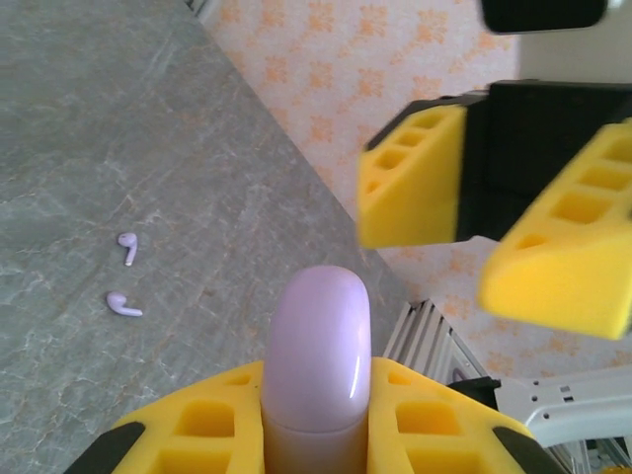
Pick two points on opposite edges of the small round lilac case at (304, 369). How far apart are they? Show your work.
True size ≈ 1.9 cm
Edges: (263, 369), (370, 369)
Size in the image = 370 - 263 = 107 px
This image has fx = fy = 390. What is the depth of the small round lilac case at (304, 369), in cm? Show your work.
Depth = focal length · true size / size in the image = 390 · 1.9 / 107 = 6.9 cm
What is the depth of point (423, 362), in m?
0.637
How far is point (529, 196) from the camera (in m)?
0.159
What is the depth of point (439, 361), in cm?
66.8
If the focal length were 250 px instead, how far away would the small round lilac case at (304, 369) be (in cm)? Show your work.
Depth = focal length · true size / size in the image = 250 · 1.9 / 107 = 4.4 cm
